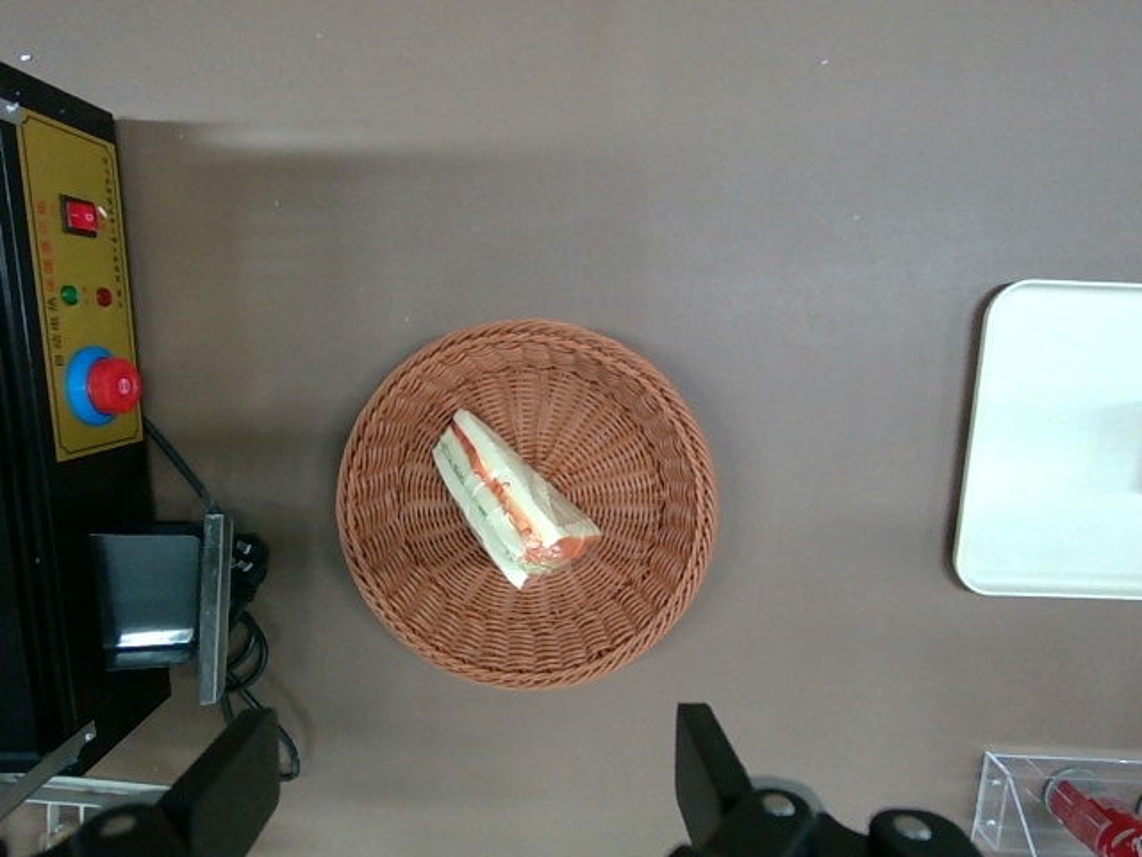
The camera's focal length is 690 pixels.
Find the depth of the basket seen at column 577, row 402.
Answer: 559 mm.
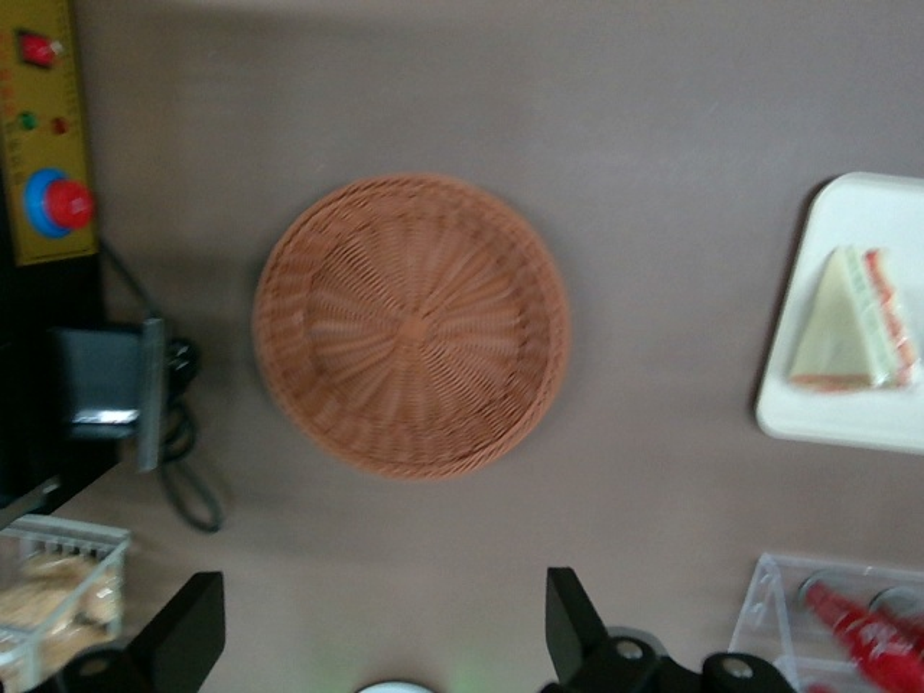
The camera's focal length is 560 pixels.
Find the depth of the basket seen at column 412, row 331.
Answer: 565 mm.
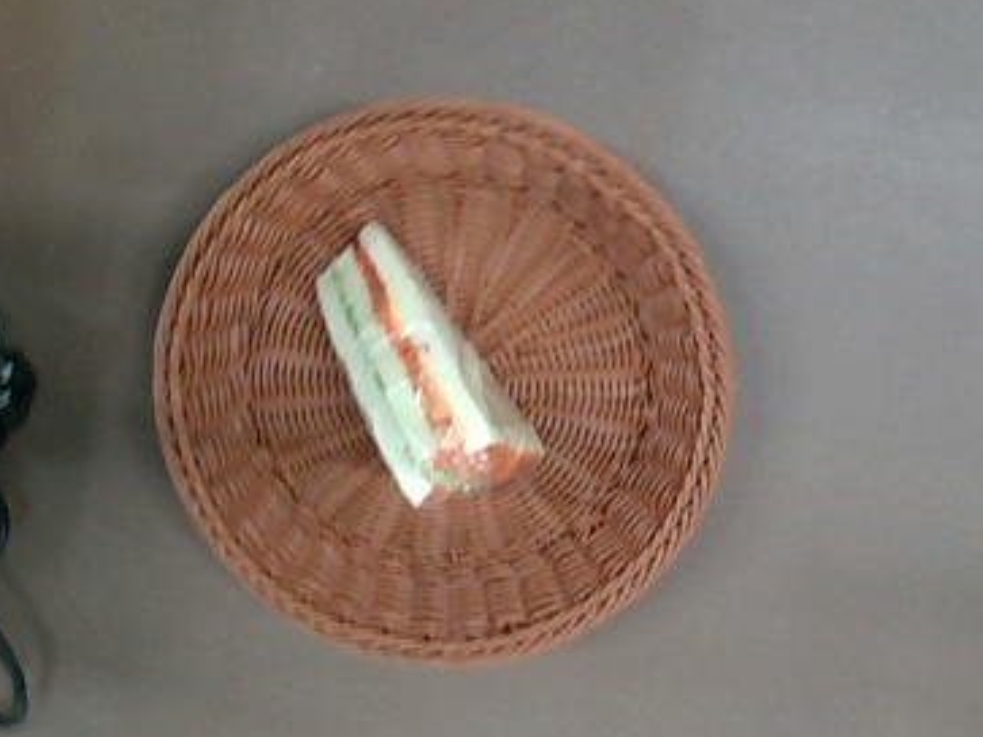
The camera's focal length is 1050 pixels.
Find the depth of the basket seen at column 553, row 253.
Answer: 555 mm.
